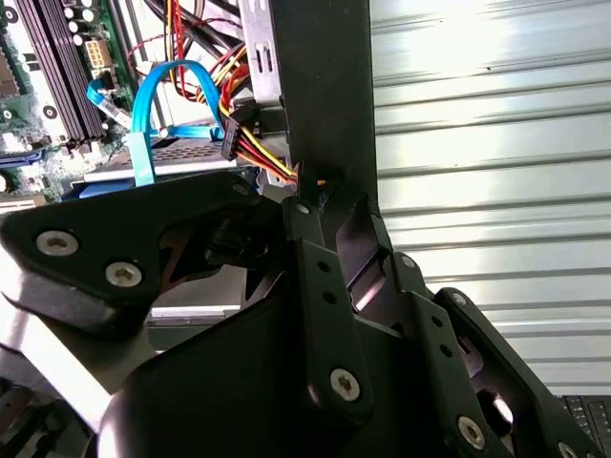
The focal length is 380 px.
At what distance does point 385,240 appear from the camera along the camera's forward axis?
13.1 centimetres

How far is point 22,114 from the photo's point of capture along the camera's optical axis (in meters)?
0.329

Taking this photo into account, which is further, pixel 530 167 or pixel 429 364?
pixel 530 167

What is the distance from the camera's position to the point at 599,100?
0.974 ft

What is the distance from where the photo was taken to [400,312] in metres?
0.100

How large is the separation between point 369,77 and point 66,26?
26.7 centimetres

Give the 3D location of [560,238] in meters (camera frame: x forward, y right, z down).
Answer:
(0.355, 0.244, 0.010)

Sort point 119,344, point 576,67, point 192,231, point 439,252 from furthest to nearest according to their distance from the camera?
point 439,252 > point 576,67 > point 192,231 > point 119,344

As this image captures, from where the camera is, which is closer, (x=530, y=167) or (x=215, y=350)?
(x=215, y=350)

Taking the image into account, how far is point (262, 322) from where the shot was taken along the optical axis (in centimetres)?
7.9

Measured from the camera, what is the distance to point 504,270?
1.238 feet

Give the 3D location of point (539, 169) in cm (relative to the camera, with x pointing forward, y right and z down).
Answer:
(32.6, 20.5, -5.1)

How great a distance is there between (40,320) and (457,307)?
4.08 inches

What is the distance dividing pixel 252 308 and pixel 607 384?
531 mm

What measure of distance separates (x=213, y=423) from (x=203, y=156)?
0.568 ft

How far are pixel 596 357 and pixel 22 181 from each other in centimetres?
63.0

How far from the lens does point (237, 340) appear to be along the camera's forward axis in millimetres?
72

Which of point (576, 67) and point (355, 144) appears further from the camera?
point (576, 67)

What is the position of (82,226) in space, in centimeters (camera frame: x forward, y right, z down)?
(7.2, -4.3, 0.0)

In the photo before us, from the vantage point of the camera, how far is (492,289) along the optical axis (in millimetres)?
389

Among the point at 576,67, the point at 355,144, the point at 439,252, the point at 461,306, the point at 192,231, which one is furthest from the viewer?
the point at 439,252

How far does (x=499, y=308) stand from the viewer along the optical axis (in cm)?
40.0

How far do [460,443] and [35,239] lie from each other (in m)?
0.082
